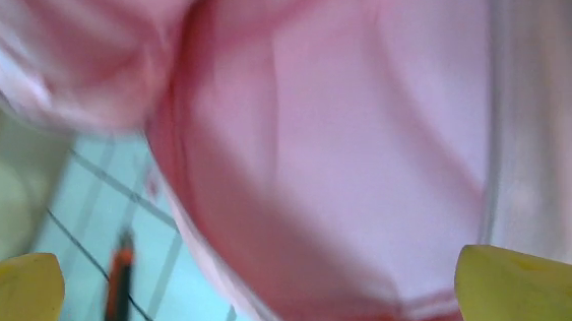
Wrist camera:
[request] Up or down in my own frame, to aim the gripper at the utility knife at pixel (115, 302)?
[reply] Down
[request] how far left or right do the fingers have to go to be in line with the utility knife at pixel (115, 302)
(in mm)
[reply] Left: 147mm
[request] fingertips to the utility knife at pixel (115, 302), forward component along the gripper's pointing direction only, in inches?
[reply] 9.3in
